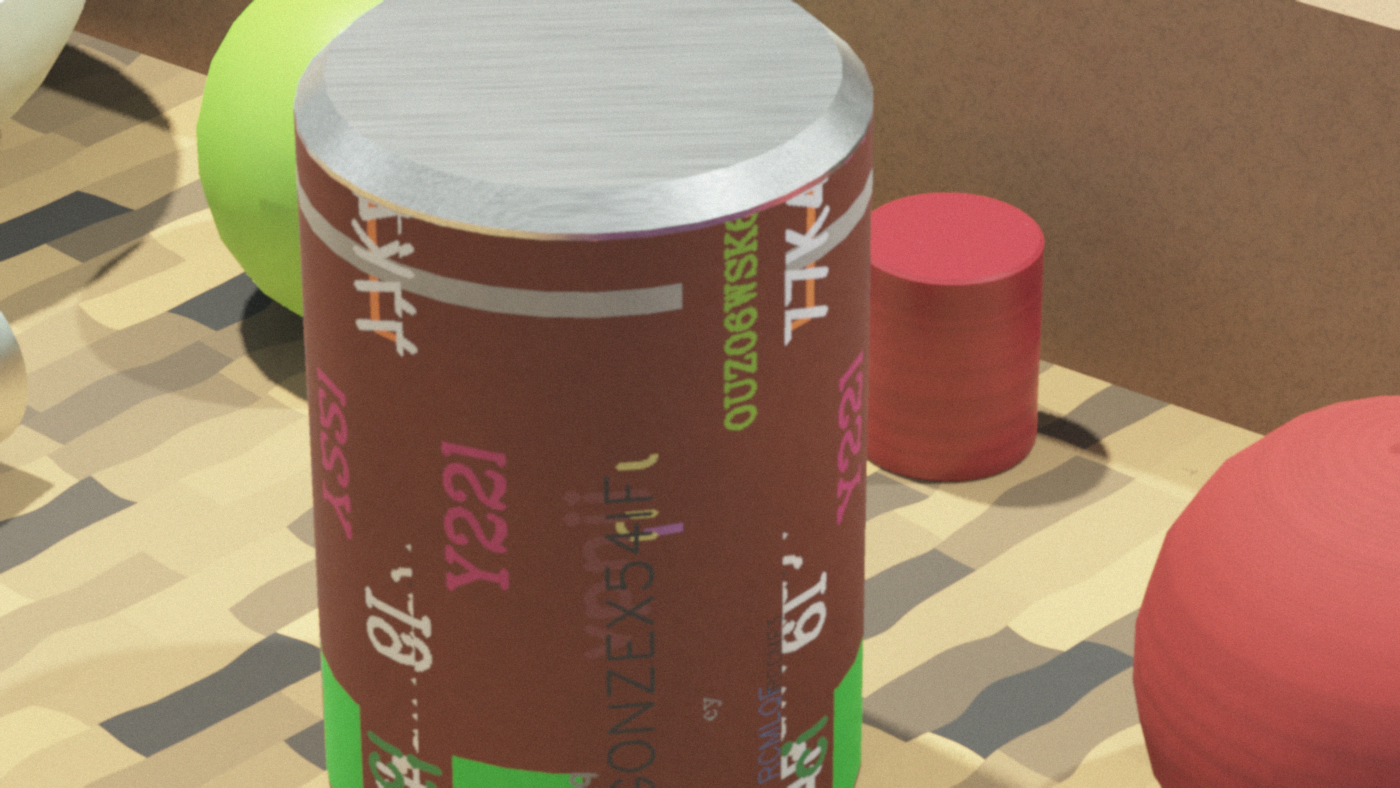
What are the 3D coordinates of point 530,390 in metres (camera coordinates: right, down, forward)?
(-0.021, 0.000, 0.594)

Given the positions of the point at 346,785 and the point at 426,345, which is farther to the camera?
the point at 346,785

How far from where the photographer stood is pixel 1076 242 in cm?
75.3

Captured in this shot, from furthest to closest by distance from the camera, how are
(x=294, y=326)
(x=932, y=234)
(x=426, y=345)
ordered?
(x=294, y=326), (x=932, y=234), (x=426, y=345)

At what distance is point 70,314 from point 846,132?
0.216 meters

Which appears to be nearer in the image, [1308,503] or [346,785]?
[1308,503]

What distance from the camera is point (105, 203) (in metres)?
0.814

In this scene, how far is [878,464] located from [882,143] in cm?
5.9

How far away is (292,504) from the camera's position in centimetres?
73.0

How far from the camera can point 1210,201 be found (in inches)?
28.91

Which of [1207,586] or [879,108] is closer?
[1207,586]

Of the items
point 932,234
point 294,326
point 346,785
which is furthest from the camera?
point 294,326

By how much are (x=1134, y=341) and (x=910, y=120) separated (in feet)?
0.164

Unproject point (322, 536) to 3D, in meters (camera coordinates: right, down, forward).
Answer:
(-0.050, 0.019, 0.634)

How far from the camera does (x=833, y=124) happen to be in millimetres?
602

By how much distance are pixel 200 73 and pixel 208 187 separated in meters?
0.102

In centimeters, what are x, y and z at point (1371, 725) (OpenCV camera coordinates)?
(8.3, 4.1, 59.5)

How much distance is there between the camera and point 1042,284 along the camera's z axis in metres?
0.732

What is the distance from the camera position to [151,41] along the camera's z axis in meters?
0.860

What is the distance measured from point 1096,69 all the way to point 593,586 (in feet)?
0.543

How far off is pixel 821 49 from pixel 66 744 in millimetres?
152

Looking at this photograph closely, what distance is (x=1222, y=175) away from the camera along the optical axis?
0.731 metres

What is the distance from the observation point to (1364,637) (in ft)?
1.956
